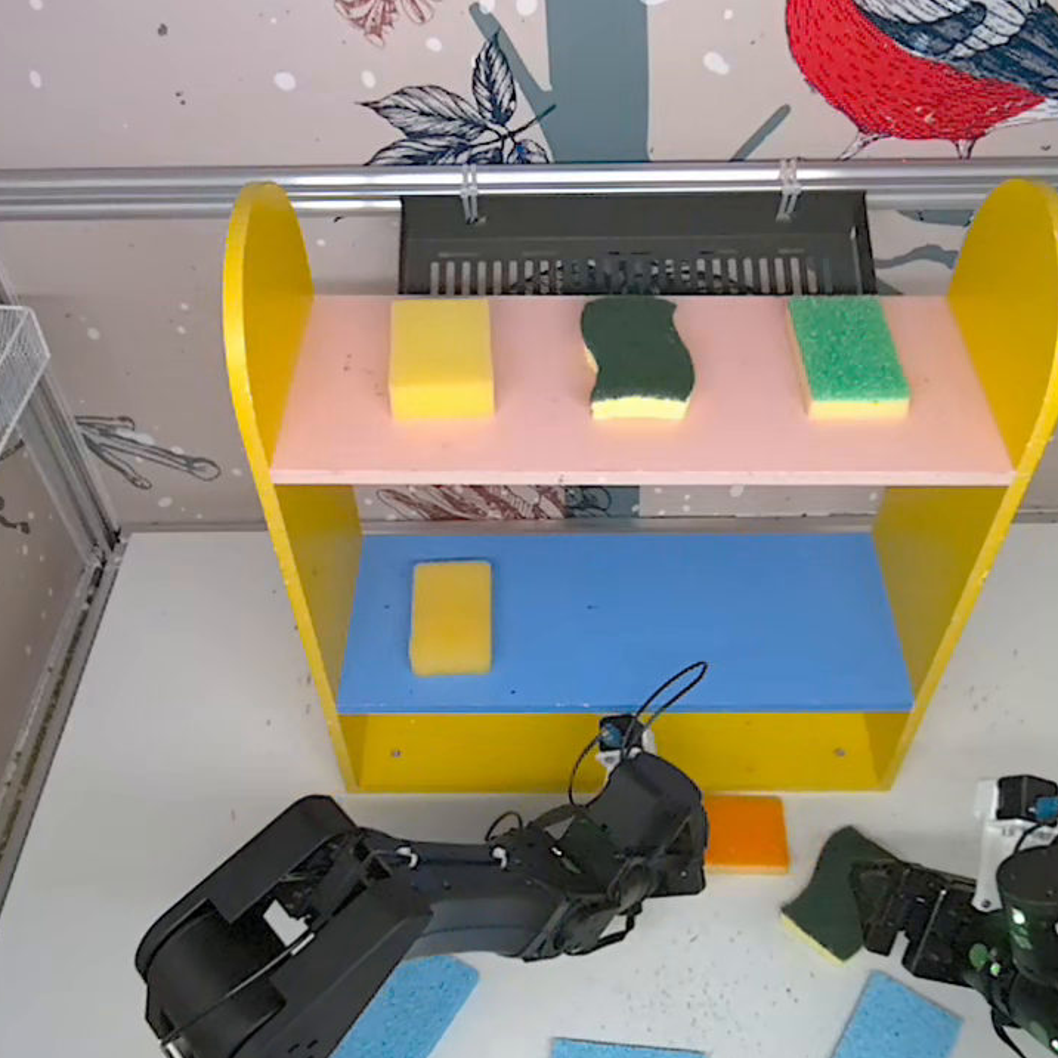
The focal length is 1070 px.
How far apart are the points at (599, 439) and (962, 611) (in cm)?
31.5
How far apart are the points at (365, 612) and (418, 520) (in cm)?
31.9
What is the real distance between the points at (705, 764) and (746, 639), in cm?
14.9
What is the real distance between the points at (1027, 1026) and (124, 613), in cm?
95.0
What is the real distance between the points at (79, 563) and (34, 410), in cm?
21.6
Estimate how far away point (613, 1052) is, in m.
0.843
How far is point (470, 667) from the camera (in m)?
0.933
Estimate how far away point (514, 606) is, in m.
0.966
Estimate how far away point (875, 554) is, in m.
1.021
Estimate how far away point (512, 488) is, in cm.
124.9
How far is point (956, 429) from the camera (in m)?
0.739
